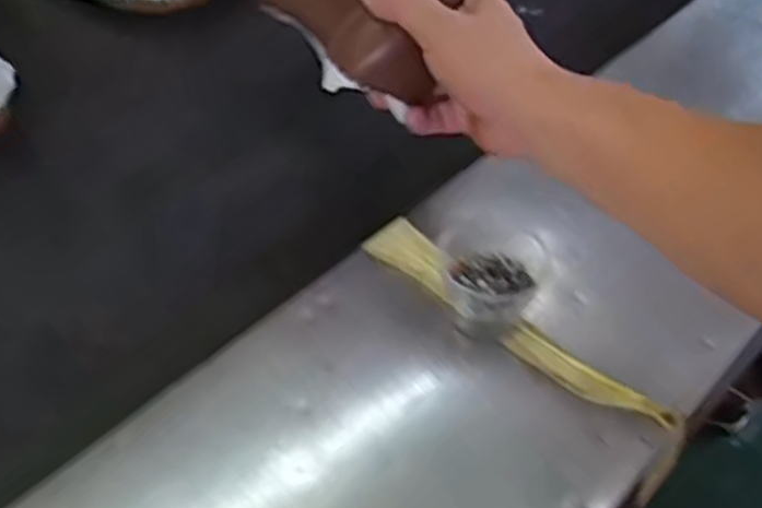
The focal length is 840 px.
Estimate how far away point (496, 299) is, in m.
0.480
